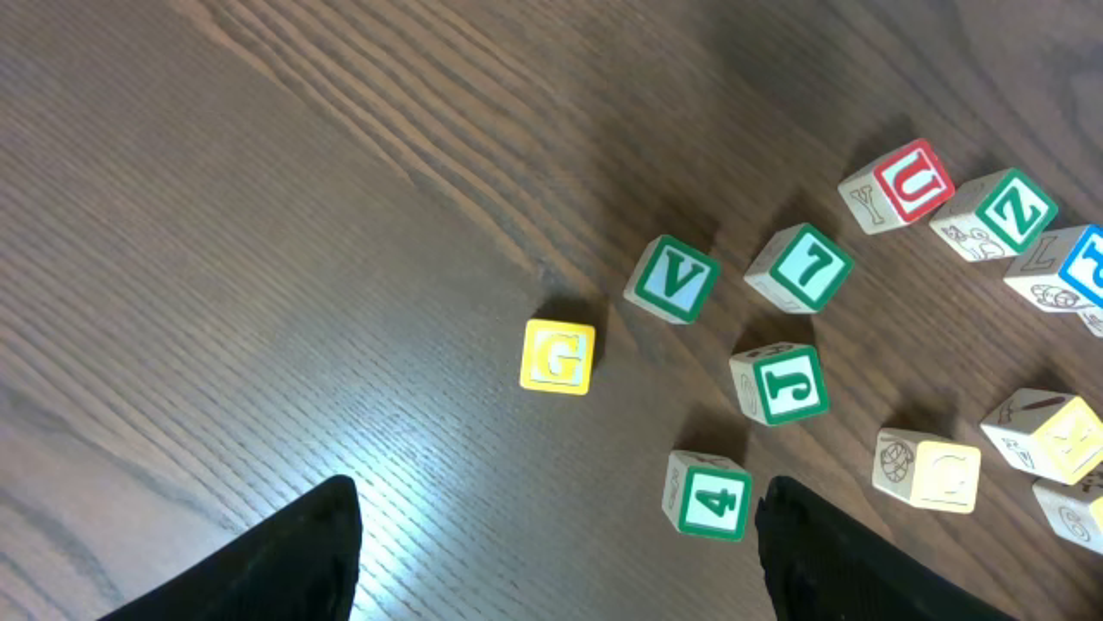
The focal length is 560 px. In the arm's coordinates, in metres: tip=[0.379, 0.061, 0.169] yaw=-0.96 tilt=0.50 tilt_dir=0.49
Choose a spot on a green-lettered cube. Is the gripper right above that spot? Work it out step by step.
Green-lettered cube: pixel (707, 492)
Going straight down, the gripper lands at: (528, 394)
Error right in the image ≈ 0.079 m
Error up in the image ≈ -0.039 m
Image right, in the arm's axes = (cos(yaw), sin(yaw)) = (cos(-0.96), sin(-0.96)) = (0.574, -0.819)
Image up, in the arm's axes = (-sin(yaw), cos(yaw)) = (0.819, 0.574)
Move = error right × image right + error up × image up = 0.079 × (0.574, -0.819) + (-0.039) × (0.819, 0.574) = (0.013, -0.087) m
Target = tip + move = (0.379, 0.061) + (0.013, -0.087) = (0.392, -0.026) m
Distance to move = √(0.013² + (-0.087)²) = 0.088 m
Lined up (within 0.02 m)? 0.088 ≥ 0.02, so no
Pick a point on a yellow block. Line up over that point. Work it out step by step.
Yellow block: pixel (557, 361)
Going straight down, the gripper lands at: (528, 394)
Error right in the image ≈ 0.011 m
Error up in the image ≈ 0.018 m
Image right, in the arm's axes = (cos(yaw), sin(yaw)) = (cos(-0.96), sin(-0.96)) = (0.574, -0.819)
Image up, in the arm's axes = (-sin(yaw), cos(yaw)) = (0.819, 0.574)
Move = error right × image right + error up × image up = 0.011 × (0.574, -0.819) + 0.018 × (0.819, 0.574) = (0.021, 0.001) m
Target = tip + move = (0.379, 0.061) + (0.021, 0.001) = (0.400, 0.062) m
Distance to move = √(0.021² + 0.001²) = 0.021 m
Already lined up (within 0.02 m)? 0.021 ≥ 0.02, so no
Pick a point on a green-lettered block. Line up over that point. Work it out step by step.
Green-lettered block: pixel (676, 275)
Going straight down, the gripper lands at: (528, 394)
Error right in the image ≈ 0.063 m
Error up in the image ≈ 0.056 m
Image right, in the arm's axes = (cos(yaw), sin(yaw)) = (cos(-0.96), sin(-0.96)) = (0.574, -0.819)
Image up, in the arm's axes = (-sin(yaw), cos(yaw)) = (0.819, 0.574)
Move = error right × image right + error up × image up = 0.063 × (0.574, -0.819) + 0.056 × (0.819, 0.574) = (0.082, -0.019) m
Target = tip + move = (0.379, 0.061) + (0.082, -0.019) = (0.461, 0.042) m
Distance to move = √(0.082² + (-0.019)²) = 0.084 m
Already lined up (within 0.02 m)? 0.084 ≥ 0.02, so no
